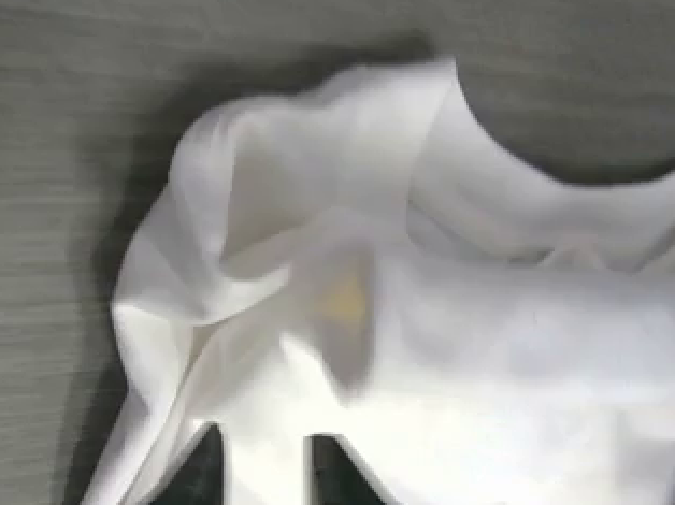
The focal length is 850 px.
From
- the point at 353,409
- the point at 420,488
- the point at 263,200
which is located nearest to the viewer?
the point at 263,200

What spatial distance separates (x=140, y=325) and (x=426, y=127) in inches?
3.81

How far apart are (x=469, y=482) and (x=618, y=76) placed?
0.142m

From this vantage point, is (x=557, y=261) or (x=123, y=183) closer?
(x=123, y=183)

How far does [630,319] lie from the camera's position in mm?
251

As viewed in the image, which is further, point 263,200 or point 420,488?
point 420,488

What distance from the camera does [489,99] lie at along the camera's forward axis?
0.846 ft

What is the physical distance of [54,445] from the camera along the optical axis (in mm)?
227

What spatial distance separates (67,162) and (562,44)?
15.3 centimetres

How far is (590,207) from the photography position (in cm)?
29.5

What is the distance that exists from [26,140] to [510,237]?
6.13 inches

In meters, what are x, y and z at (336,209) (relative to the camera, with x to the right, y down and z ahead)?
(-0.001, -0.011, 0.225)

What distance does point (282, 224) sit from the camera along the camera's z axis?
0.701 feet

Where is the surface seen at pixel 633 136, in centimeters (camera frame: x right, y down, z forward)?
(10.2, -3.9, 30.2)

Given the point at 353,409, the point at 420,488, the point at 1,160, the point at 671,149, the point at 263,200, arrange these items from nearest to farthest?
the point at 1,160, the point at 263,200, the point at 353,409, the point at 420,488, the point at 671,149

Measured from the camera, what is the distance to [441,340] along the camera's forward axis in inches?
8.52

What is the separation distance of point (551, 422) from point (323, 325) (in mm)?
118

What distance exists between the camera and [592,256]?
11.77 inches

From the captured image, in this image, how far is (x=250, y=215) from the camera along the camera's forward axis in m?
0.208

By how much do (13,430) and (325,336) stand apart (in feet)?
0.288

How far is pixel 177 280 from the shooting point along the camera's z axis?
19.7 cm

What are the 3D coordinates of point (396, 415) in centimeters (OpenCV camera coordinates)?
(1.8, 4.9, 25.1)

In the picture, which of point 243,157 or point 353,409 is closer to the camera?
point 243,157
